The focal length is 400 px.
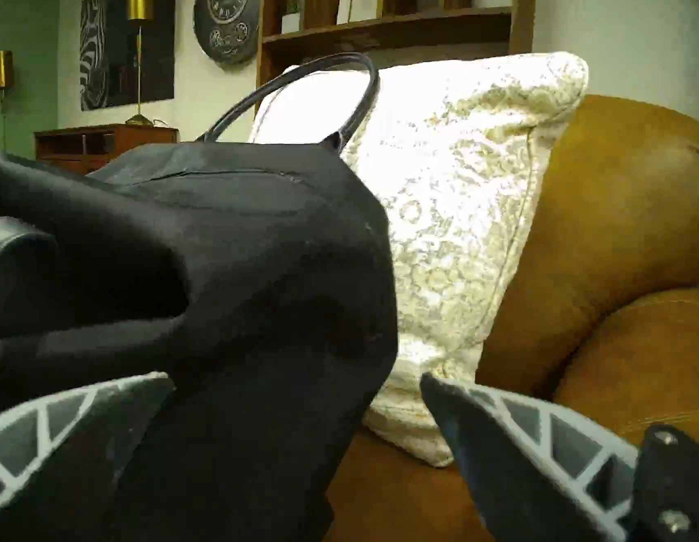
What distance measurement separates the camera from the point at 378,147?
366 millimetres

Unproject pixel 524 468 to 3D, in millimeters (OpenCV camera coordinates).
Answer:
(33, 36, 72)

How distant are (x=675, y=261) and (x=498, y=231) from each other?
31.1cm

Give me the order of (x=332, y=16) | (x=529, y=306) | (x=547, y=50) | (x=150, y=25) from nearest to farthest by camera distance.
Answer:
1. (x=529, y=306)
2. (x=547, y=50)
3. (x=332, y=16)
4. (x=150, y=25)

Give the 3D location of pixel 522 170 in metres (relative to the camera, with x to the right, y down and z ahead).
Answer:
(0.167, -0.096, 0.388)

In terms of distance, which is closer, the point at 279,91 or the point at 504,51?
the point at 279,91

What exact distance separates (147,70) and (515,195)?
3.026 metres

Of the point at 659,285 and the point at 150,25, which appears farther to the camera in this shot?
the point at 150,25

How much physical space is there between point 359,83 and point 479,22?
45.44 inches

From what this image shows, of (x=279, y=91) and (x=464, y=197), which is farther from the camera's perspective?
(x=279, y=91)

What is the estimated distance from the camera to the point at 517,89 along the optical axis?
37.2 centimetres

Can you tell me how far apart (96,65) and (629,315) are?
391.0 centimetres

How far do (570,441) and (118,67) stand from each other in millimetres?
3639

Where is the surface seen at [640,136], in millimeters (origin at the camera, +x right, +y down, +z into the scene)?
(396, -179, 516)

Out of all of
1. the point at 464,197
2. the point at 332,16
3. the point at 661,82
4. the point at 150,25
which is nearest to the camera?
the point at 464,197

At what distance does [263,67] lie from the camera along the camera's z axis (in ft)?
5.859

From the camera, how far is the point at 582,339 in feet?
1.610

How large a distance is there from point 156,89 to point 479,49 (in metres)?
2.172

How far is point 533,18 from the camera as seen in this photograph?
4.360 feet

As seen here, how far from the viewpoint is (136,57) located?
8.617ft

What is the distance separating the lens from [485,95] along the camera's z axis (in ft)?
1.216

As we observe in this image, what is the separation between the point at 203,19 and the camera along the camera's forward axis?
217.0cm

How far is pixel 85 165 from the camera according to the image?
2.673 m
